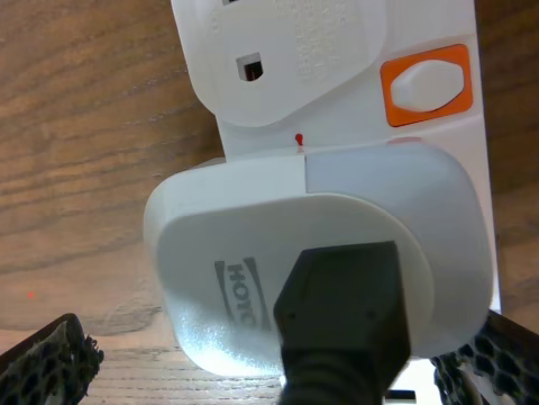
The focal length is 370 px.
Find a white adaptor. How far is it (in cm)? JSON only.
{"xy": [329, 78], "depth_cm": 8.6}
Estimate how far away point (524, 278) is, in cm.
11.3
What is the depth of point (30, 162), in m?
0.149
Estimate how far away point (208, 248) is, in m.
0.072
